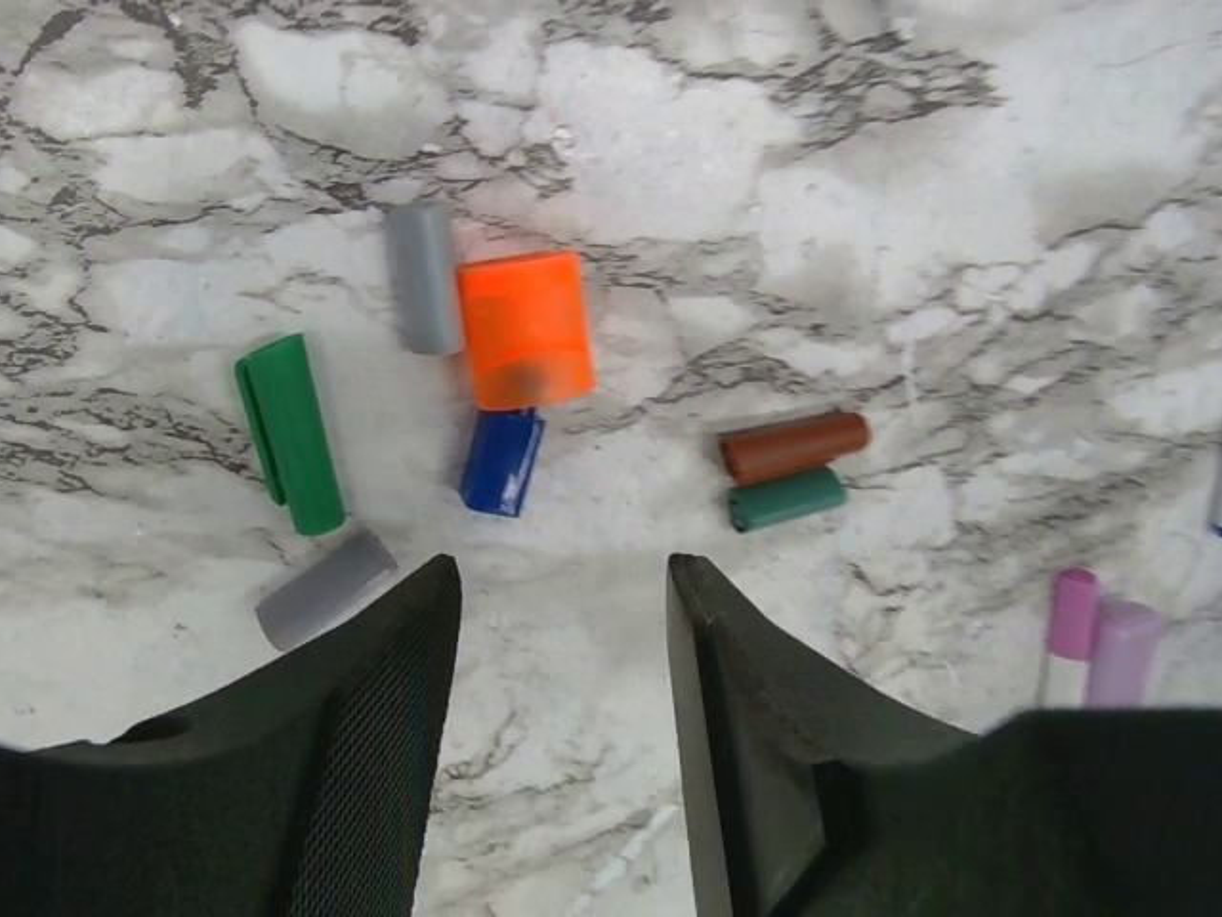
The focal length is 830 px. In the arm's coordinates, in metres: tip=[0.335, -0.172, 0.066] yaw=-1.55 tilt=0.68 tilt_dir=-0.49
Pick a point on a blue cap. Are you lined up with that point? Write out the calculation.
Blue cap: pixel (508, 430)
Going straight down, the gripper lands at: (499, 501)
Gap right in the picture ≈ 0.002 m
Gap up in the picture ≈ 0.016 m
Picture right, in the arm's axes = (cos(yaw), sin(yaw)) = (cos(-1.55), sin(-1.55)) = (0.021, -1.000)
Picture up, in the arm's axes = (-sin(yaw), cos(yaw)) = (1.000, 0.021)
Move = gap right × picture right + gap up × picture up = 0.002 × (0.021, -1.000) + 0.016 × (1.000, 0.021) = (0.016, -0.002) m
Goal = tip + move = (0.335, -0.172) + (0.016, -0.002) = (0.351, -0.174) m
Length of the move = √(0.016² + (-0.002)²) = 0.016 m
Lined up (within 0.02 m)? 0.016 < 0.02, so yes
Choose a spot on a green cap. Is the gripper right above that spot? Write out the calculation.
Green cap: pixel (272, 371)
Going straight down, the gripper lands at: (499, 501)
Gap right in the picture ≈ -0.044 m
Gap up in the picture ≈ 0.032 m
Picture right, in the arm's axes = (cos(yaw), sin(yaw)) = (cos(-1.55), sin(-1.55)) = (0.021, -1.000)
Picture up, in the arm's axes = (-sin(yaw), cos(yaw)) = (1.000, 0.021)
Move = gap right × picture right + gap up × picture up = -0.044 × (0.021, -1.000) + 0.032 × (1.000, 0.021) = (0.031, 0.045) m
Goal = tip + move = (0.335, -0.172) + (0.031, 0.045) = (0.366, -0.127) m
Length of the move = √(0.031² + 0.045²) = 0.055 m
Lined up (within 0.02 m)? 0.055 ≥ 0.02, so no
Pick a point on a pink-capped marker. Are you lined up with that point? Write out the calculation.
Pink-capped marker: pixel (1070, 644)
Going straight down, the gripper lands at: (499, 501)
Gap right in the picture ≈ 0.201 m
Gap up in the picture ≈ -0.078 m
Picture right, in the arm's axes = (cos(yaw), sin(yaw)) = (cos(-1.55), sin(-1.55)) = (0.021, -1.000)
Picture up, in the arm's axes = (-sin(yaw), cos(yaw)) = (1.000, 0.021)
Move = gap right × picture right + gap up × picture up = 0.201 × (0.021, -1.000) + (-0.078) × (1.000, 0.021) = (-0.074, -0.203) m
Goal = tip + move = (0.335, -0.172) + (-0.074, -0.203) = (0.261, -0.375) m
Length of the move = √((-0.074)² + (-0.203)²) = 0.216 m
Lined up (within 0.02 m)? 0.216 ≥ 0.02, so no
